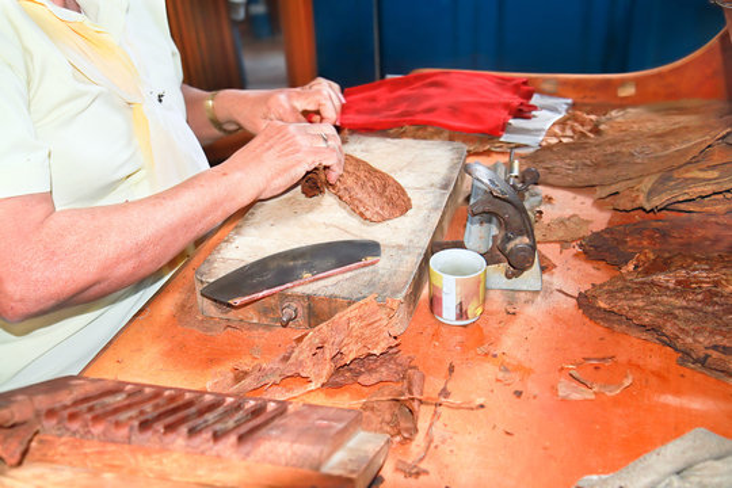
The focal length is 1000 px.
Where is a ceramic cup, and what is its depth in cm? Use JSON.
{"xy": [457, 286], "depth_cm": 103.4}
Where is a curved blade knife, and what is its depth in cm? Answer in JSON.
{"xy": [292, 270], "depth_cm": 108.5}
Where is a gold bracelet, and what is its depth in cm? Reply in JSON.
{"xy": [216, 118], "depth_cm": 144.2}
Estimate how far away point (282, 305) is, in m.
1.069
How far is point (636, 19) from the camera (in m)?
2.055
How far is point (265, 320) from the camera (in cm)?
108.6
